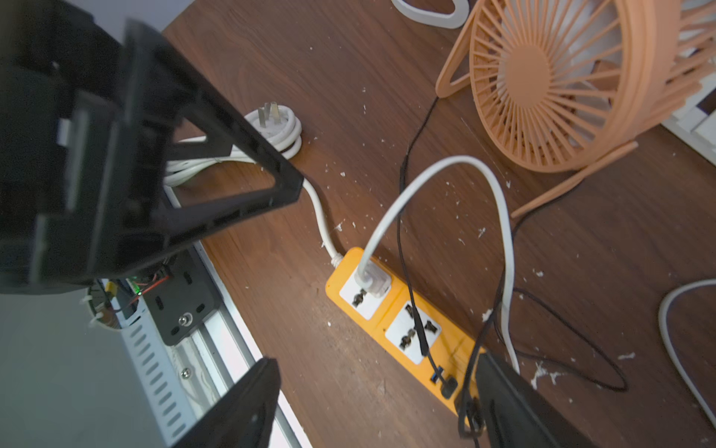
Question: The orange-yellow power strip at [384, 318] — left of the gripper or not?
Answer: No.

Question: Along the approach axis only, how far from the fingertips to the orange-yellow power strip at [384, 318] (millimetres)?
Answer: Approximately 88 mm.

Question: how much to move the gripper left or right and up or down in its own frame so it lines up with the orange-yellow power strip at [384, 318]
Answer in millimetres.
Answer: 15 mm to the right; 66 mm down.

